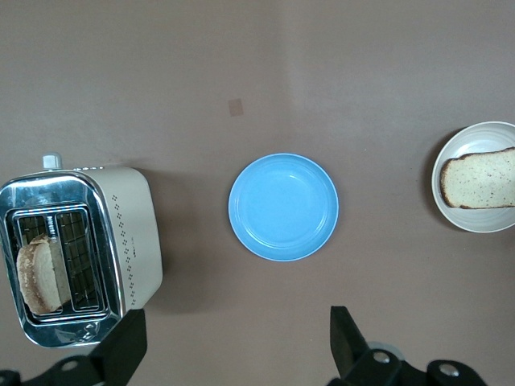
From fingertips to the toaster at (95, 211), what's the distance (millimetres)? 327 millimetres.
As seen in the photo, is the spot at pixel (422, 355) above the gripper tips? No.
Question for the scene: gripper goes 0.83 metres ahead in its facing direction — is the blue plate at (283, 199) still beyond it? No.
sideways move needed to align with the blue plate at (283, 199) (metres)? 0.053 metres to the right.
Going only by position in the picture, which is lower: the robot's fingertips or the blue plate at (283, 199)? The robot's fingertips.
